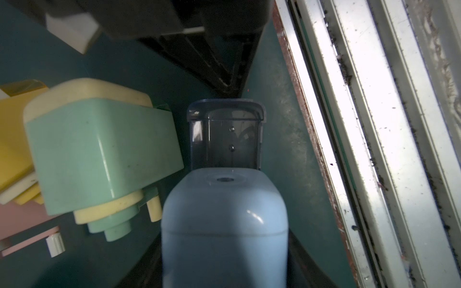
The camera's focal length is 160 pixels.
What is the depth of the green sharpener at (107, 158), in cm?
7.6
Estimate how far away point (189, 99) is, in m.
0.15
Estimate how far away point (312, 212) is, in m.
0.13
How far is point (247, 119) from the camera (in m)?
0.14
